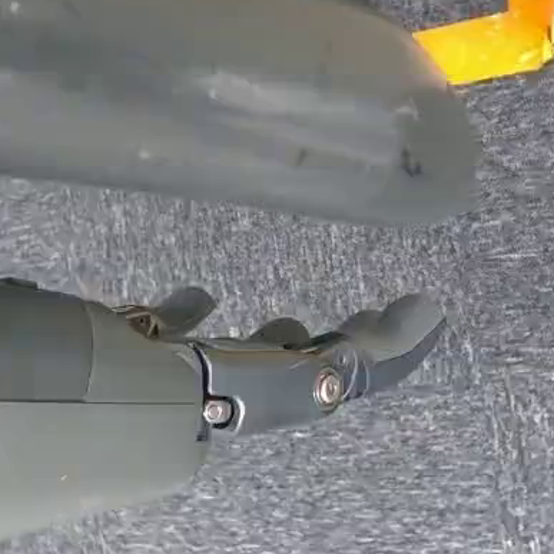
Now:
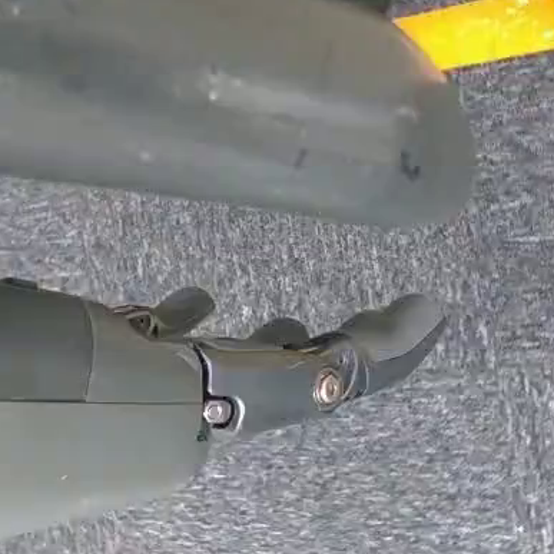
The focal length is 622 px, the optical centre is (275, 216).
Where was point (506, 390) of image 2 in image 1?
[491, 405]
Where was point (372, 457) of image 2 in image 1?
[362, 474]
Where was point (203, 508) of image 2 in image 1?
[193, 530]
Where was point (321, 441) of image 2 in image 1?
[310, 460]
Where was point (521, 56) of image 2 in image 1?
[500, 77]
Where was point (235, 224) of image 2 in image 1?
[220, 244]
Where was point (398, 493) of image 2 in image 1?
[388, 509]
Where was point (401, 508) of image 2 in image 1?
[391, 525]
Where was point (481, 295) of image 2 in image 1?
[466, 312]
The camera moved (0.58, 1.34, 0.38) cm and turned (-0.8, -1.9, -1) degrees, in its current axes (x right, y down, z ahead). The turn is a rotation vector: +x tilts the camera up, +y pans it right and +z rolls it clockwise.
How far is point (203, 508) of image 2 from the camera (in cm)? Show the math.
Same point in image 1: (193, 530)
Lens distortion: small
With the camera's turn undone = (193, 530) rotated by (0.8, 1.9, 1) degrees = (209, 517)
Shift in y = 517 - 508 = 9 px, too small to triangulate
Estimated depth ≈ 75.9 cm
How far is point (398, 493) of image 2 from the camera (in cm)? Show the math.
Same point in image 1: (388, 509)
Lens distortion: small
With the camera's turn undone = (388, 509) rotated by (0.8, 1.9, 1) degrees = (404, 502)
Shift in y = 502 - 493 = 9 px, too small to triangulate
Estimated depth ≈ 66.2 cm
